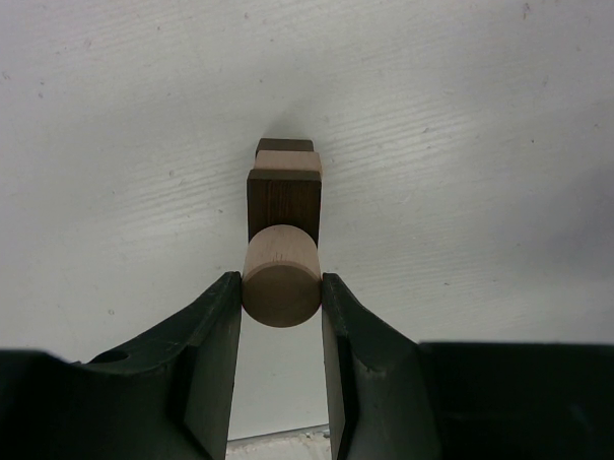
Q: With respect to the gripper's fingertips, which is farther: the light tan block @ column 291, row 161 or the light tan wooden cylinder @ column 281, row 278?
A: The light tan block.
Q: With a reach of 2 cm from the fingertips, would the gripper be able to touch the wood block tower @ column 284, row 204 without moving the arm? True or false?
A: False.
